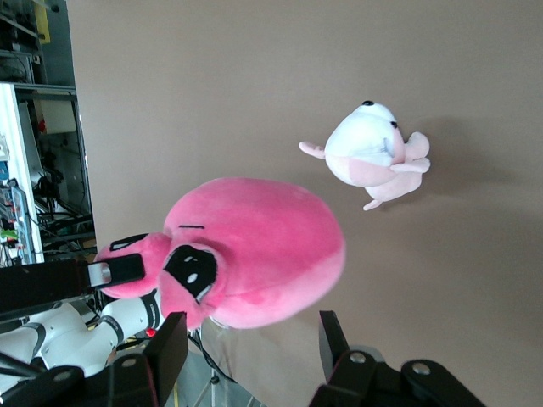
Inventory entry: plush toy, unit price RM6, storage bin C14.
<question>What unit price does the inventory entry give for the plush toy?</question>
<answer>RM6</answer>
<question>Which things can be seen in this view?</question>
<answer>A pink plush toy, a white and pale pink plush toy, black gripper parts, white robot arm parts and some cables.</answer>
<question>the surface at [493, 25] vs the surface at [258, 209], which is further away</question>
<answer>It's the surface at [493, 25].</answer>
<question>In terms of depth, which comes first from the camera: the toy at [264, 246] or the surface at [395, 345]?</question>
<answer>Closer: the toy at [264, 246]</answer>
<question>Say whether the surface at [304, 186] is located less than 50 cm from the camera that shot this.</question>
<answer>No.</answer>
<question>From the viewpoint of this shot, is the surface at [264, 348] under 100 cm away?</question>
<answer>Yes.</answer>
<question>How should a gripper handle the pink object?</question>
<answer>Grip it gently around its soft body, since it will squash under pressure.</answer>
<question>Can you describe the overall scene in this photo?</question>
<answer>Two soft plush toys, one bright pink and one mostly white with pale pink parts, are on a plain beige-grey surface. Black gripper parts reach in from the bottom edge. At the left are white robot arm parts, cables and cluttered equipment.</answer>
